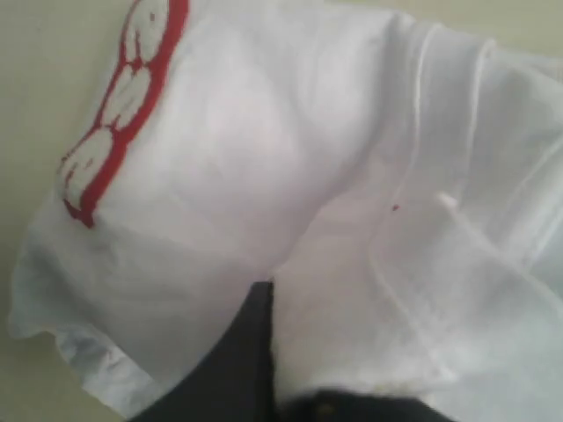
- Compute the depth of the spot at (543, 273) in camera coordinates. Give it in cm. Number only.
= 16.1
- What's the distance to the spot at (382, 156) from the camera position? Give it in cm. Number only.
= 19.8
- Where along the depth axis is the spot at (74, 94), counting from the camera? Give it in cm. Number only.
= 32.8
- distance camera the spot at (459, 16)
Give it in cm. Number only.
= 18.9
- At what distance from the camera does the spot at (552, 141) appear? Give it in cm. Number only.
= 16.2
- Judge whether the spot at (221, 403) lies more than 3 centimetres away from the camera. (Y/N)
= Y.
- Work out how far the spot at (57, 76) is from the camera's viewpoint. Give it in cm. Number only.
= 34.5
